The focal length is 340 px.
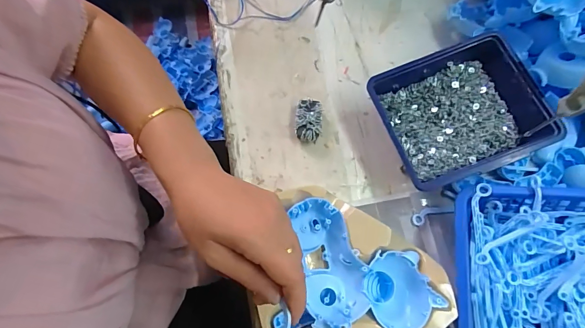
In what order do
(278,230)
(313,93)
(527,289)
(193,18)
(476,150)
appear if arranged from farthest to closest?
(193,18)
(313,93)
(476,150)
(527,289)
(278,230)

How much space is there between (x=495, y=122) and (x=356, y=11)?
0.800 feet

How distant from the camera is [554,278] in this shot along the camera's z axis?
1.078 ft

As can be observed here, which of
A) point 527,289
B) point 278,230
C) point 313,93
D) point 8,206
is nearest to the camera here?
point 8,206

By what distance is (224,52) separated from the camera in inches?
18.33

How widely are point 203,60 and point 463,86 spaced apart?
100.0 cm

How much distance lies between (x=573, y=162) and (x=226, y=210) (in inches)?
15.99

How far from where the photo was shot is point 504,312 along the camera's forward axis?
335 millimetres

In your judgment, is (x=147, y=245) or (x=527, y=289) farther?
(x=147, y=245)

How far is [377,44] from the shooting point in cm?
47.3

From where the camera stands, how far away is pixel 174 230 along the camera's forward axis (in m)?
0.422

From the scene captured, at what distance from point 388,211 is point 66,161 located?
1.035 ft

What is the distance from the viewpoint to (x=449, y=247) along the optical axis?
15.30 inches

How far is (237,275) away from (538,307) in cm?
29.5

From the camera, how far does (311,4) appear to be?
0.482 metres

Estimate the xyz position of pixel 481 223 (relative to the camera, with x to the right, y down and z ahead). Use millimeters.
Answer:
(191, 61, 345)

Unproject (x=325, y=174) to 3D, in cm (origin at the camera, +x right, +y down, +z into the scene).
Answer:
(3.9, 1.2, 40.7)

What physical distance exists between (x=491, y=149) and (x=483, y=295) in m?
0.160

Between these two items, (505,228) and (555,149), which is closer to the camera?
(505,228)

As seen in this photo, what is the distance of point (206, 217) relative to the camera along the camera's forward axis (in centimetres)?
25.2

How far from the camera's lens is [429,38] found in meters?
0.480

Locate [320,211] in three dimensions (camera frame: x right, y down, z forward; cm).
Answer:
(2.9, 4.9, 35.0)

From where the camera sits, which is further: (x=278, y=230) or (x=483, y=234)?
(x=483, y=234)
